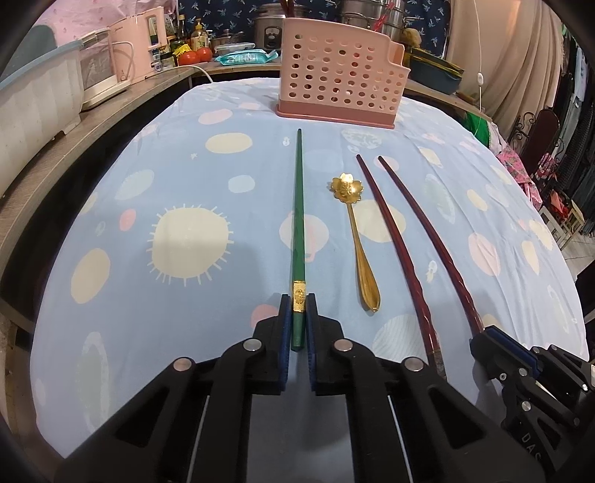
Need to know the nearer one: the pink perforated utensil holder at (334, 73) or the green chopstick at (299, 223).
The green chopstick.
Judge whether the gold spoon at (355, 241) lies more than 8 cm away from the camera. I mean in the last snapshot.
Yes.
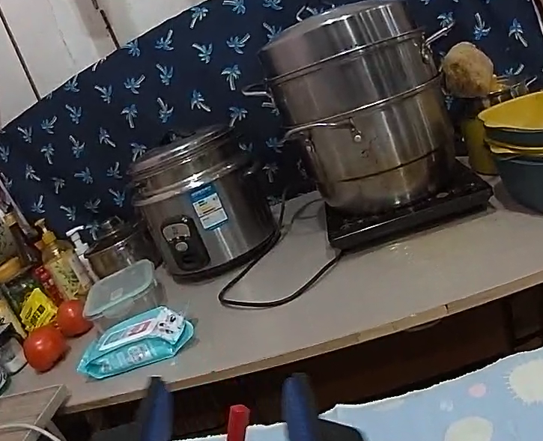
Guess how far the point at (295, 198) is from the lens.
116.7 cm.
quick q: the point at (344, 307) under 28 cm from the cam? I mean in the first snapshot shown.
Yes.
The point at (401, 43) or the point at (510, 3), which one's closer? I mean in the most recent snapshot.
The point at (401, 43).
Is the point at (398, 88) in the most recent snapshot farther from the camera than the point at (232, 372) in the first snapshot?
Yes.
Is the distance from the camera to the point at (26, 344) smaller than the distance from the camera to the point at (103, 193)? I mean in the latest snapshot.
Yes.
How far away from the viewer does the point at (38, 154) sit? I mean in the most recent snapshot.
114.3 cm.
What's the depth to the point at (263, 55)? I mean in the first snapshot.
55.0 cm.
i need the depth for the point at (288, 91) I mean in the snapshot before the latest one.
26.0 cm.
